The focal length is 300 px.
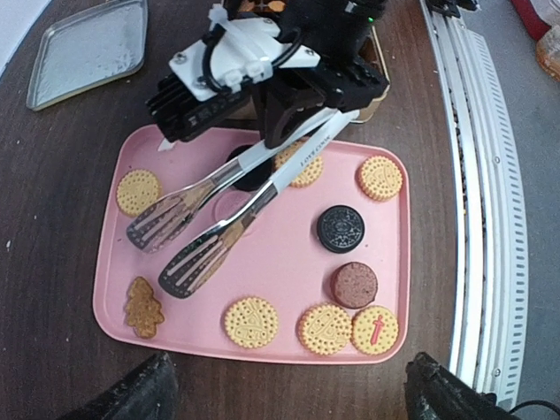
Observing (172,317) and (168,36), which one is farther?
(168,36)

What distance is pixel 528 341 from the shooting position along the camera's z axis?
0.876 feet

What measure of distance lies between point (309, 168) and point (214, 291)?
0.149 metres

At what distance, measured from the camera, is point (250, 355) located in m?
0.245

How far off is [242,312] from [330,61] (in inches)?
8.28

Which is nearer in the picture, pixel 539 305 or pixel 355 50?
pixel 355 50

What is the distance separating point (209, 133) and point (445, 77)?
34.1 centimetres

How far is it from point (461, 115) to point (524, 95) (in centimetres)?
19.0

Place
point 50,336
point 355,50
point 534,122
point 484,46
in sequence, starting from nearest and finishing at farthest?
point 355,50 → point 50,336 → point 534,122 → point 484,46

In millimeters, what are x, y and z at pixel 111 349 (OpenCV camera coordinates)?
(-169, 137, 242)

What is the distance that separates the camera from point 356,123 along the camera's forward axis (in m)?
0.324

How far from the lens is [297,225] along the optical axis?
0.936ft

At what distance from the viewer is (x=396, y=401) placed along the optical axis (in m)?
0.248

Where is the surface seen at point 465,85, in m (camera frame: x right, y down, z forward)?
(0.277, -0.190, 0.361)

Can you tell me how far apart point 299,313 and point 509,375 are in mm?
290

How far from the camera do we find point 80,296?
252 millimetres

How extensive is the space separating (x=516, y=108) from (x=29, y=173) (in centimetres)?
71.0

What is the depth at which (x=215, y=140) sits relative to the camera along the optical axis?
301 mm

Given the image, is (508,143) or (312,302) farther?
(508,143)

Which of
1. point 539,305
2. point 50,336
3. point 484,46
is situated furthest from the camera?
point 484,46

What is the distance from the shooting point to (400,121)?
1.085ft

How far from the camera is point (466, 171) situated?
32.2 centimetres

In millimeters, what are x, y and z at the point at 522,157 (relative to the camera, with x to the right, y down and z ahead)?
(357, -81, 336)
